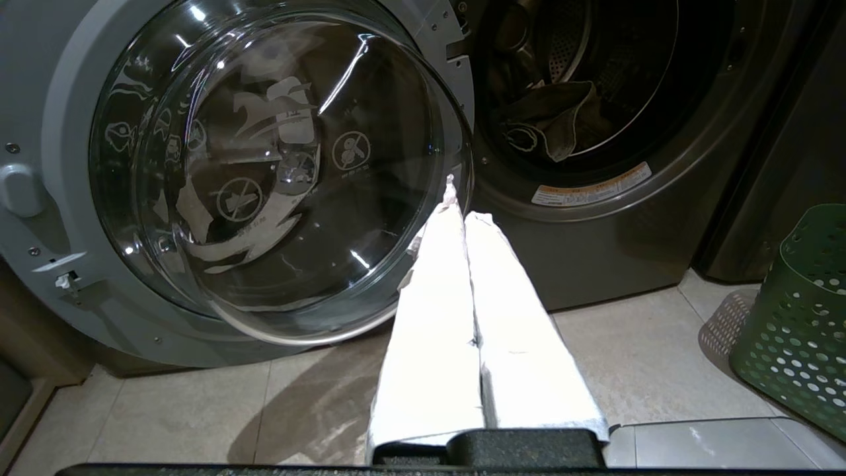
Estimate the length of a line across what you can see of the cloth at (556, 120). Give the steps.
Actual size ~ 18.1 cm
Edge pixels: (509, 142), (600, 101)
Apparent size = sqrt((600 - 509)**2 + (142 - 101)**2) = 100 px
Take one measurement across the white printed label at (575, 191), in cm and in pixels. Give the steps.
Actual size ~ 24.4 cm
Edge pixels: (531, 202), (650, 175)
Apparent size = sqrt((650 - 531)**2 + (202 - 175)**2) = 122 px
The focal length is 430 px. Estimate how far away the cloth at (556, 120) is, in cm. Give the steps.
Depth = focal length * actual size / apparent size = 430 * 18.1 / 100 = 77.8 cm
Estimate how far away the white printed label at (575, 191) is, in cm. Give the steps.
Depth = focal length * actual size / apparent size = 430 * 24.4 / 122 = 86.0 cm
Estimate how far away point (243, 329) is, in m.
0.406
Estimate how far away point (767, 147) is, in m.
0.838
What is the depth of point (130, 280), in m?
0.423
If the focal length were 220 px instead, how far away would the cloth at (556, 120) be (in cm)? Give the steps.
Depth = focal length * actual size / apparent size = 220 * 18.1 / 100 = 39.8 cm
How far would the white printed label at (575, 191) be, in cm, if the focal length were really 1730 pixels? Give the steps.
Depth = focal length * actual size / apparent size = 1730 * 24.4 / 122 = 346.0 cm
